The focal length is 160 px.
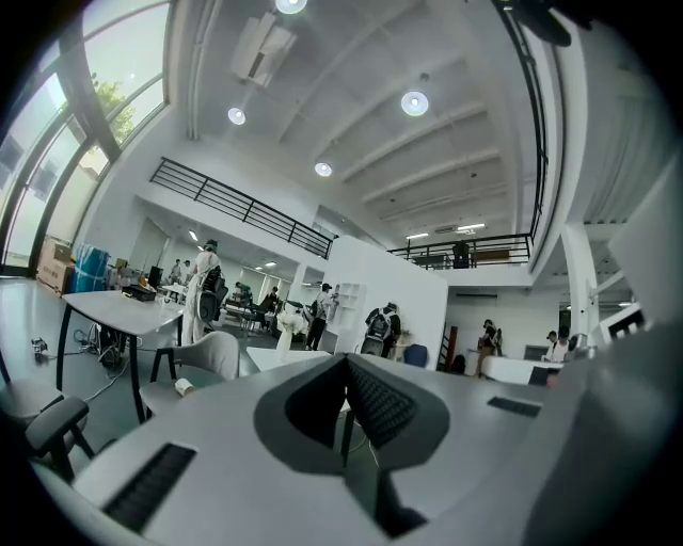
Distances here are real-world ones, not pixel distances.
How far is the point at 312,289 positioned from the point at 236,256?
3.006 meters

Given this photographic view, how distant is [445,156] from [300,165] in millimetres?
4844

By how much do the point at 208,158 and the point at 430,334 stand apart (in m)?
6.954

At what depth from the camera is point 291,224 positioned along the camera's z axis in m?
4.883

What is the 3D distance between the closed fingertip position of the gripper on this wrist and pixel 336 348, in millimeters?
3475

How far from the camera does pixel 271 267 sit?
18.715ft

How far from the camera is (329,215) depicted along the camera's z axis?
6033 millimetres

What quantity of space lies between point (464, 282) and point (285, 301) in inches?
179.68

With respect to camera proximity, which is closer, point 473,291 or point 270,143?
point 473,291

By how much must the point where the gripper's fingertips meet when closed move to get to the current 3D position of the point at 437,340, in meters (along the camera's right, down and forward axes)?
(1.587, 1.065, 2.259)

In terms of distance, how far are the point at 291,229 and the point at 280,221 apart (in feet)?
1.468

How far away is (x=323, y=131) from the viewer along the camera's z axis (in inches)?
156.36

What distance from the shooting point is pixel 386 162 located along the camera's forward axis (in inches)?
187.19

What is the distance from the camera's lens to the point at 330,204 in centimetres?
571.4

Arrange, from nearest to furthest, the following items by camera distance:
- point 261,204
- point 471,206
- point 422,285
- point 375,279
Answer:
point 422,285, point 375,279, point 261,204, point 471,206

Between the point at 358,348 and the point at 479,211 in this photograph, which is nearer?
the point at 358,348

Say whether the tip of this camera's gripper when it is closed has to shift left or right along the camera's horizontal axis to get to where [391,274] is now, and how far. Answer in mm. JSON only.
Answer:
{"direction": "right", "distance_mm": 1062}

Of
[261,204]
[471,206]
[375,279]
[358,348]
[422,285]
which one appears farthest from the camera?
[471,206]

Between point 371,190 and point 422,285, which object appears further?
point 371,190

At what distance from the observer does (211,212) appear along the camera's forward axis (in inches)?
135.16

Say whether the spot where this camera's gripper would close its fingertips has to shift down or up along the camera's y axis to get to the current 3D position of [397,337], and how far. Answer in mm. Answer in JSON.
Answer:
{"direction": "down", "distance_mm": 979}

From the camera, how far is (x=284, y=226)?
4708 millimetres

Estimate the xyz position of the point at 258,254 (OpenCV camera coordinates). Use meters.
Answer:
(-2.667, -0.642, 4.835)

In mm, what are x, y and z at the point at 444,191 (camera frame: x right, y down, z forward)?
(3814, -3090, 5026)

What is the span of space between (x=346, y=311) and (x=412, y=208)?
201.11 inches

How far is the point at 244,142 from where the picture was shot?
3.799m

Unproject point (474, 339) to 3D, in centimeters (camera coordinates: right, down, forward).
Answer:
(356.7, 176.7, 345.3)
